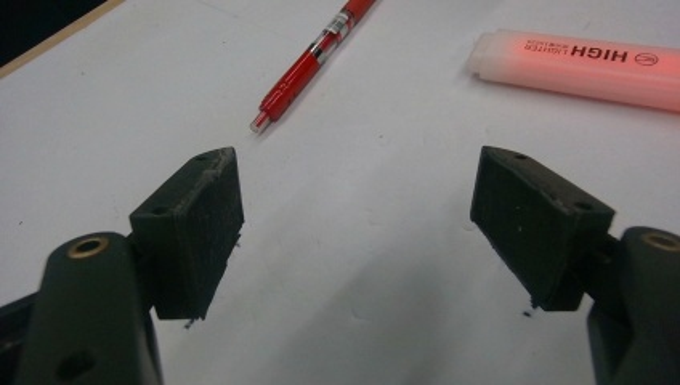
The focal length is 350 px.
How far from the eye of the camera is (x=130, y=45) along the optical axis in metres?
0.278

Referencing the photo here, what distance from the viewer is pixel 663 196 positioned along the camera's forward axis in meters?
0.117

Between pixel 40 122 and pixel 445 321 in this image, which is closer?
pixel 445 321

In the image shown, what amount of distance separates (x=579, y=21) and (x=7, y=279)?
309mm

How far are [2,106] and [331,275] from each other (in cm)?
31.5

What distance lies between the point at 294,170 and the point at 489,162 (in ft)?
0.299

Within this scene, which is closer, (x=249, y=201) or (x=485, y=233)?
(x=485, y=233)

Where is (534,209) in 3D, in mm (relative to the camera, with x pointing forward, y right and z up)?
(81, 46, -4)

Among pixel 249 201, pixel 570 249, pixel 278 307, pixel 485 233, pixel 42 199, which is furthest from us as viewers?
pixel 42 199

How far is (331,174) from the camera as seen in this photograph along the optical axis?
15.7cm

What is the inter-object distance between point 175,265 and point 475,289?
9.2cm

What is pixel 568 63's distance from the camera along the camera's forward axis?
0.462ft

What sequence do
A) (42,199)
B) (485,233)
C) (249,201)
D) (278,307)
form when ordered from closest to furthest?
(485,233) → (278,307) → (249,201) → (42,199)

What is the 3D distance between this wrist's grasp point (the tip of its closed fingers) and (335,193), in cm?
4.3

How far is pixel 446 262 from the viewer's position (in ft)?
0.403

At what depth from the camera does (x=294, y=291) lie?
0.429 feet

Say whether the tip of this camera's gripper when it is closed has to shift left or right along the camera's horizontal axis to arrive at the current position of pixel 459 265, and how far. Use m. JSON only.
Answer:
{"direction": "right", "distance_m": 0.037}

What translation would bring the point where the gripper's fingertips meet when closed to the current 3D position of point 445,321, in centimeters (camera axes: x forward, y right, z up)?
(0.5, 2.9, -4.6)

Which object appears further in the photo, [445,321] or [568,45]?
[568,45]

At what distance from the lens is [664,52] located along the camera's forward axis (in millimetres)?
132

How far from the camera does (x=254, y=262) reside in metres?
0.142

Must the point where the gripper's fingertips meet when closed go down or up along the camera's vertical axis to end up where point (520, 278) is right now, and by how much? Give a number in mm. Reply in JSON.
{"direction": "down", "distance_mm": 26}

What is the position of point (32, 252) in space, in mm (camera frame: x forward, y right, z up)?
(175, -156, -30)

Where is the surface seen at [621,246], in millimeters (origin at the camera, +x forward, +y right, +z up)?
(70, 57, -11)

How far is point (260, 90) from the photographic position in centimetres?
20.3

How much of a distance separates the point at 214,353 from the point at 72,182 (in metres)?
0.147

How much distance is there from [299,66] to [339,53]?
1.13 inches
